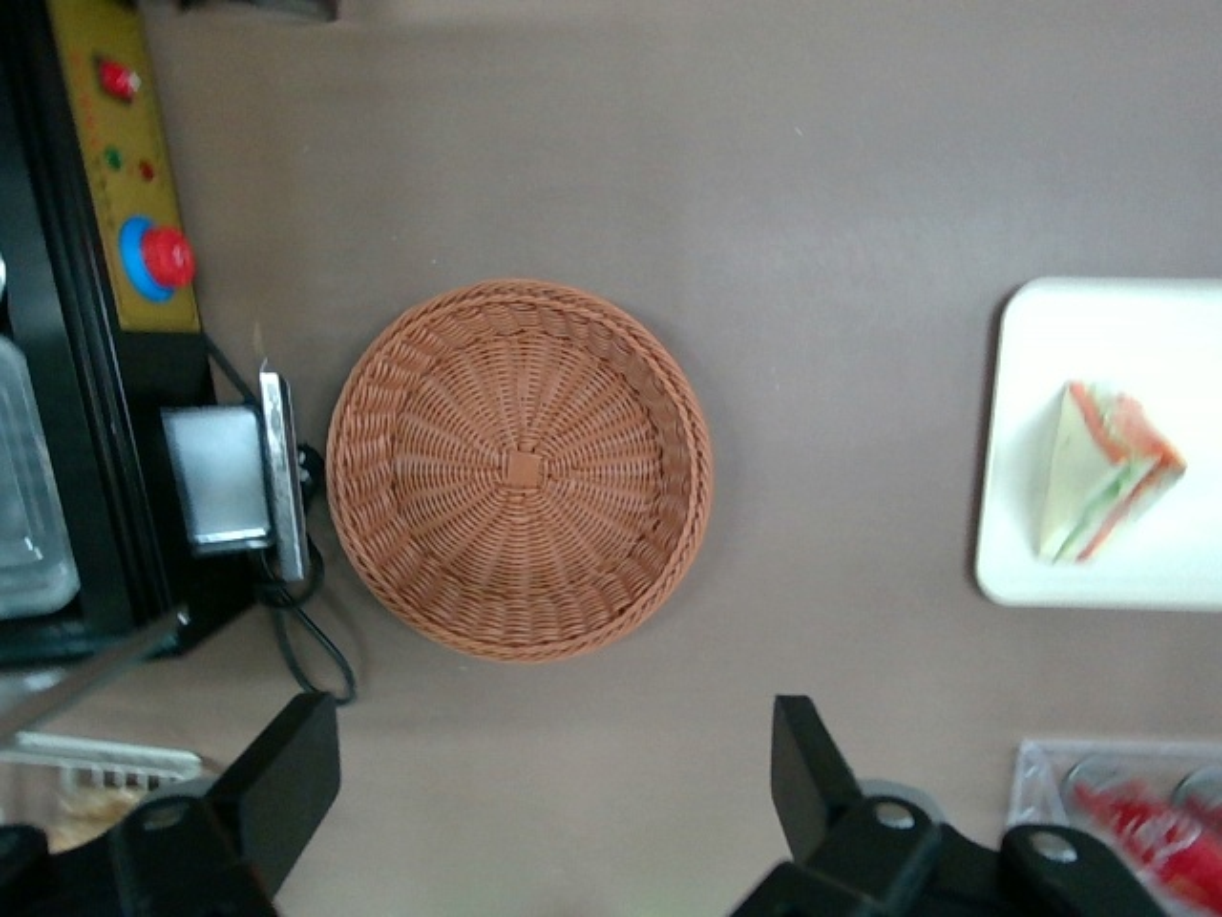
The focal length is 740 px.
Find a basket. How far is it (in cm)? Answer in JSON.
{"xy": [520, 457], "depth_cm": 59.2}
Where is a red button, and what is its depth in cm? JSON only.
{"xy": [167, 256], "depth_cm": 50.6}
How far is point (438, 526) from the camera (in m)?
0.61
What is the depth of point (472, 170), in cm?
57.3
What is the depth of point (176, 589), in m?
0.51
